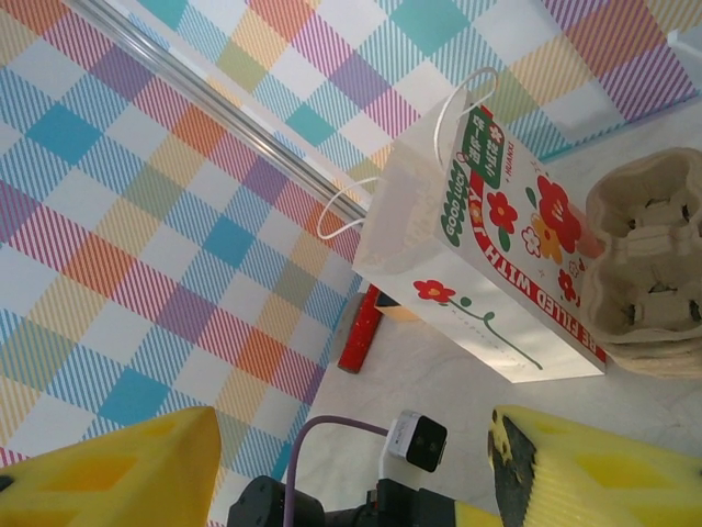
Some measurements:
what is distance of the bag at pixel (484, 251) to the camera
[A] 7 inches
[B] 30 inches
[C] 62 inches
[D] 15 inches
[D]
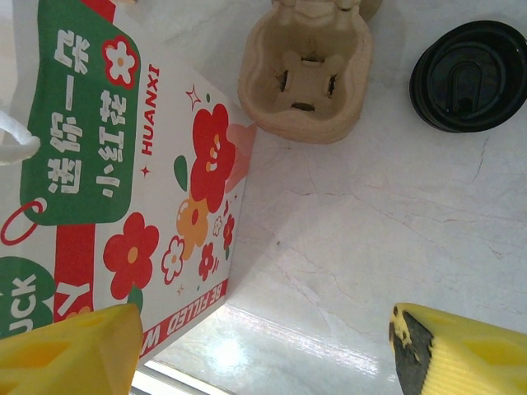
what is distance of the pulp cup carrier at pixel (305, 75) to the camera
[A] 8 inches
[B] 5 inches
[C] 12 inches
[C]
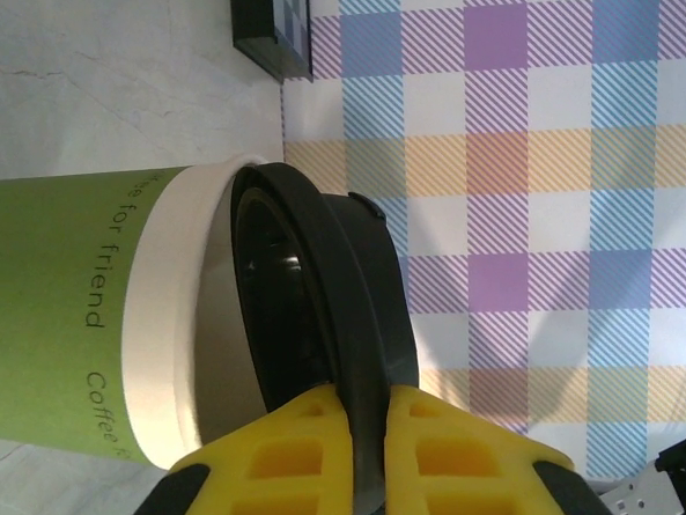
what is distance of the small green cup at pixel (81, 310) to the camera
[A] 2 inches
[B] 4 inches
[B]
